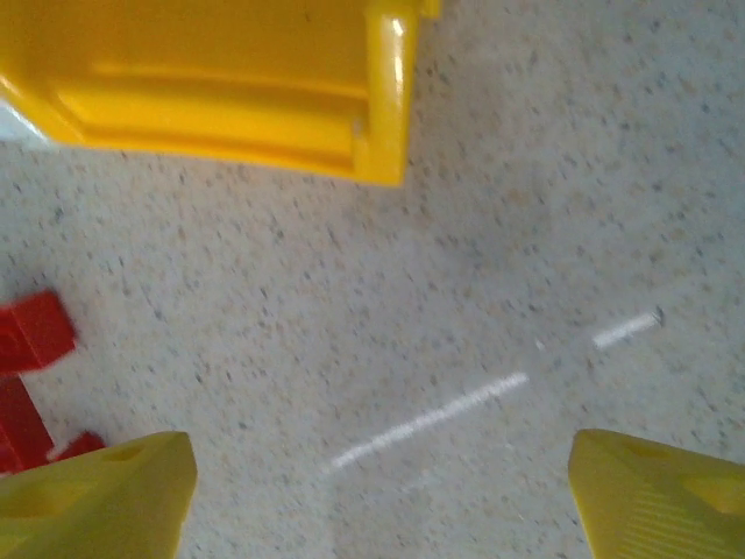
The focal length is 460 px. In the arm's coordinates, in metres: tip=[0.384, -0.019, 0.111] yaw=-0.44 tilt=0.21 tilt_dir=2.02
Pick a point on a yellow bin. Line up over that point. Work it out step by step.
Yellow bin: at (334, 107)
Spot straight below the gripper: (419, 291)
Error right in the image ≈ -0.021 m
Error up in the image ≈ 0.068 m
Image right, in the arm's axes = (cos(yaw), sin(yaw)) = (cos(-0.44), sin(-0.44)) = (0.905, -0.426)
Image up, in the arm's axes = (-sin(yaw), cos(yaw)) = (0.426, 0.905)
Move = error right × image right + error up × image up = -0.021 × (0.905, -0.426) + 0.068 × (0.426, 0.905) = (0.010, 0.070) m
New position = tip + move = (0.384, -0.019) + (0.010, 0.070) = (0.394, 0.051) m
Length of the move = √(0.010² + 0.070²) = 0.071 m
Lined up before the move (within 0.02 m)? 0.071 ≥ 0.02, so no
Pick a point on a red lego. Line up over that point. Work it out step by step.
Red lego: at (37, 334)
Spot straight below the gripper: (419, 291)
Error right in the image ≈ -0.167 m
Error up in the image ≈ -0.022 m
Image right, in the arm's axes = (cos(yaw), sin(yaw)) = (cos(-0.44), sin(-0.44)) = (0.905, -0.426)
Image up, in the arm's axes = (-sin(yaw), cos(yaw)) = (0.426, 0.905)
Move = error right × image right + error up × image up = -0.167 × (0.905, -0.426) + (-0.022) × (0.426, 0.905) = (-0.161, 0.051) m
New position = tip + move = (0.384, -0.019) + (-0.161, 0.051) = (0.223, 0.032) m
Length of the move = √((-0.161)² + 0.051²) = 0.169 m
Lined up before the move (within 0.02 m)? 0.169 ≥ 0.02, so no
